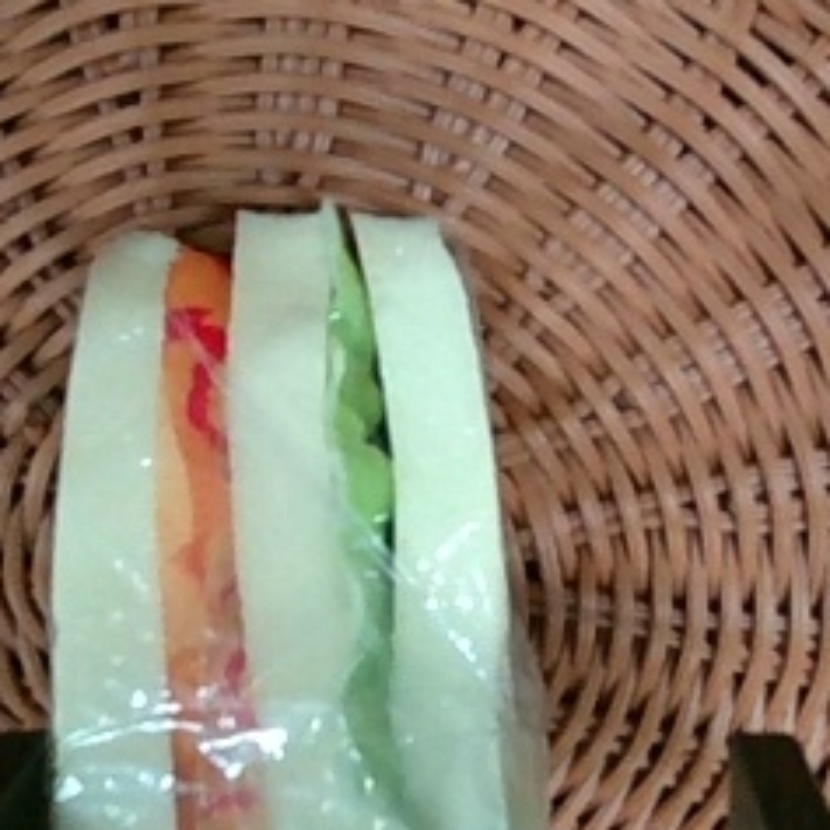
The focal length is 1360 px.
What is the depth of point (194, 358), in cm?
16.1
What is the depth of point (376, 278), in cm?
16.6
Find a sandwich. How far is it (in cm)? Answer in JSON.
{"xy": [295, 677], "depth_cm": 14.1}
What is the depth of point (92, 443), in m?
0.156
